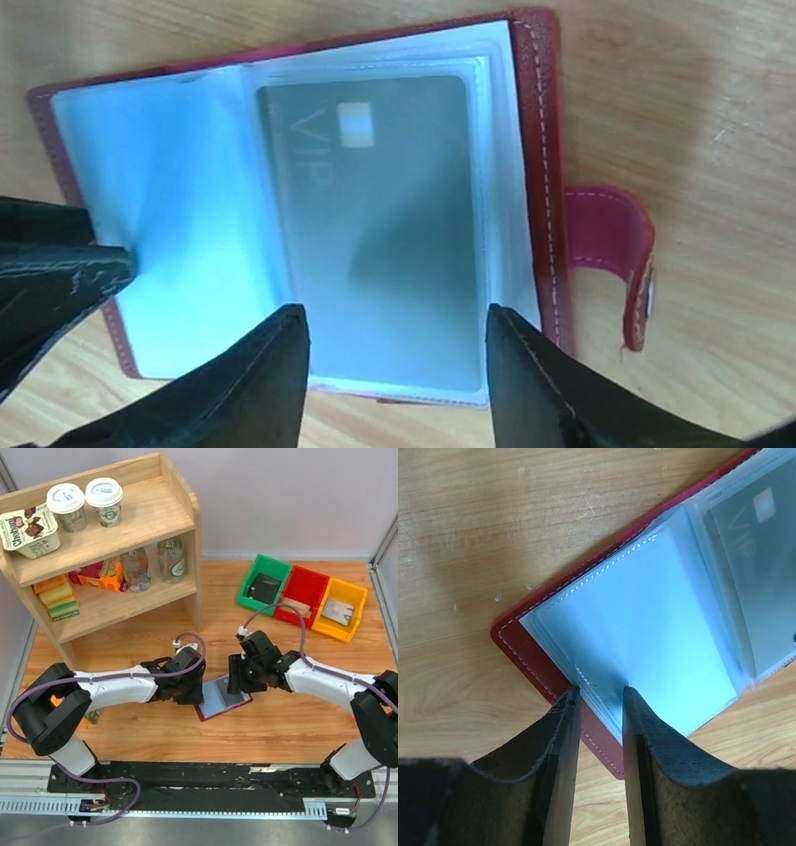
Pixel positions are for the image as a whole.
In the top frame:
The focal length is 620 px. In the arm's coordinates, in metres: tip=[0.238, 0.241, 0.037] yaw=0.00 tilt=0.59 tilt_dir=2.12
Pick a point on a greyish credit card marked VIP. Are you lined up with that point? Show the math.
Greyish credit card marked VIP: at (381, 224)
Where the gripper would land: (395, 291)
Error right in the image ≈ -0.004 m
Error up in the image ≈ 0.019 m
Image right, in the arm's axes = (cos(yaw), sin(yaw)) = (cos(0.00), sin(0.00)) = (1.000, 0.000)
Image up, in the arm's axes = (-sin(yaw), cos(yaw)) = (0.000, 1.000)
Move = error right × image right + error up × image up = -0.004 × (1.000, 0.000) + 0.019 × (0.000, 1.000) = (-0.004, 0.019) m
New position = tip + move = (0.238, 0.241) + (-0.004, 0.019) = (0.234, 0.260) m
Distance to move = √((-0.004)² + 0.019²) = 0.019 m
Lined up (within 0.02 m)? 0.019 < 0.02, so yes
